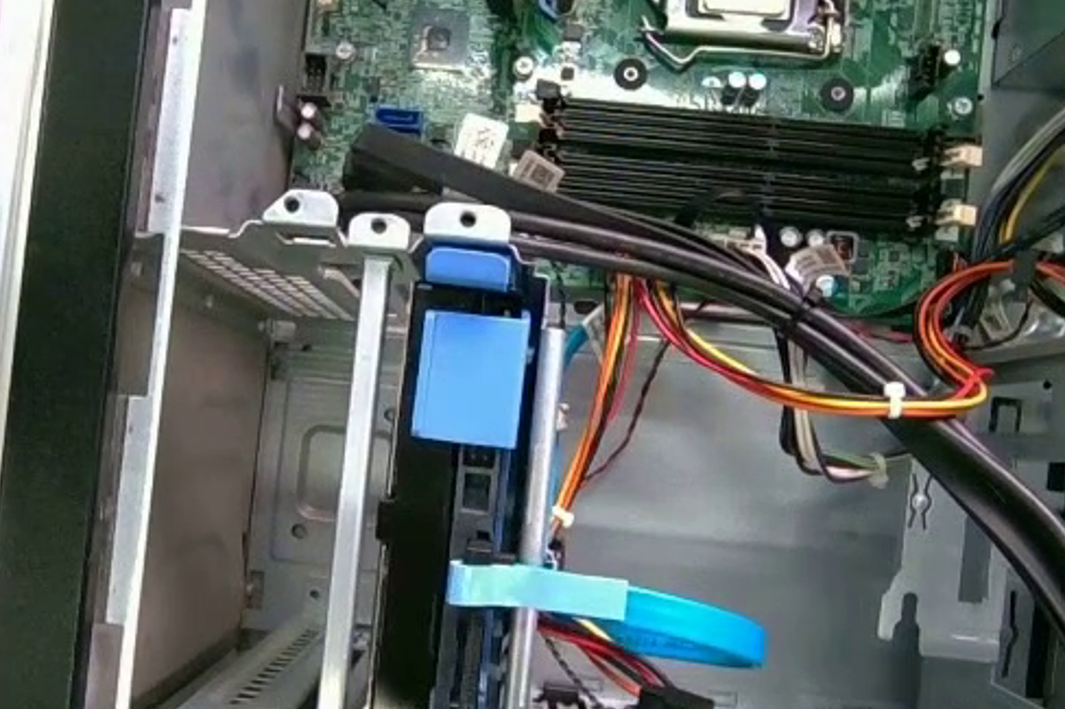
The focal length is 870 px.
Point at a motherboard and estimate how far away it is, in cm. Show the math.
Location: (740, 59)
Edge pixels: (307, 50), (977, 109)
Size in pixels = sqrt((977 - 307)**2 + (109 - 50)**2) = 673 px
Actual size ~ 24.5 cm
Depth = focal length * actual size / size in pixels = 870 * 24.5 / 673 = 31.7 cm
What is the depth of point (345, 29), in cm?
32.1
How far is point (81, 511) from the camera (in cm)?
16.1
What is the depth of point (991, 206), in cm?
30.1
